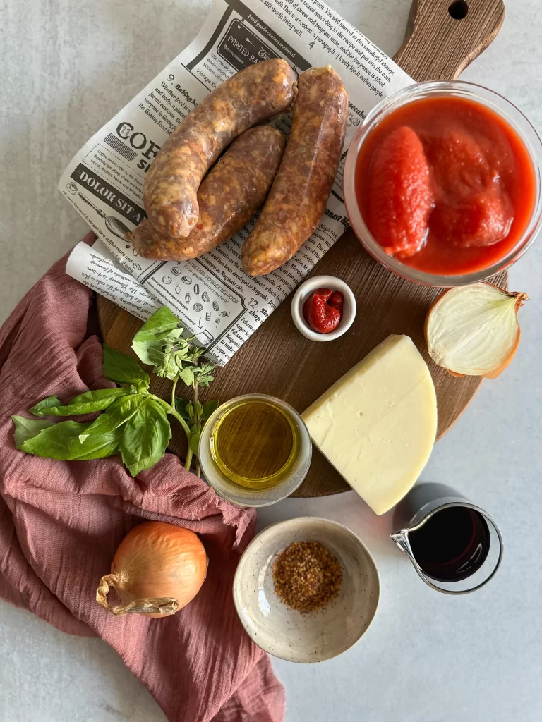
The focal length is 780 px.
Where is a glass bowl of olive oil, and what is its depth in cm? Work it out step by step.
Location: (255, 450)
Edges: (216, 491), (294, 410)
Apparent span = sqrt((294 - 216)^2 + (491 - 410)^2) = 112 px
True span: about 8.3 cm
Depth = focal length * true span / apparent span = 780 * 8.3 / 112 = 57.8 cm
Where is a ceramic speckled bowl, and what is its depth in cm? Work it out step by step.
Location: (312, 625)
Edges: (236, 608), (378, 577)
Apparent span = sqrt((378 - 236)^2 + (608 - 577)^2) = 145 px
True span: about 10.9 cm
Depth = focal length * true span / apparent span = 780 * 10.9 / 145 = 58.6 cm
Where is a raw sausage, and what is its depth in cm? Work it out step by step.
Location: (300, 173)
Edges: (262, 274), (335, 72)
Apparent span = sqrt((335 - 262)^2 + (274 - 72)^2) = 215 px
True span: about 14.6 cm
Depth = focal length * true span / apparent span = 780 * 14.6 / 215 = 53.0 cm
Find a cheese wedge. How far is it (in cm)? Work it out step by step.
Location: (379, 422)
Edges: (367, 503), (394, 335)
Apparent span = sqrt((394 - 367)^2 + (503 - 335)^2) = 170 px
True span: about 12.2 cm
Depth = focal length * true span / apparent span = 780 * 12.2 / 170 = 56.0 cm
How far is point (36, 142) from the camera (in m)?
0.614
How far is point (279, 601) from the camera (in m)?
0.605
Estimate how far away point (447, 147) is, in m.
0.494
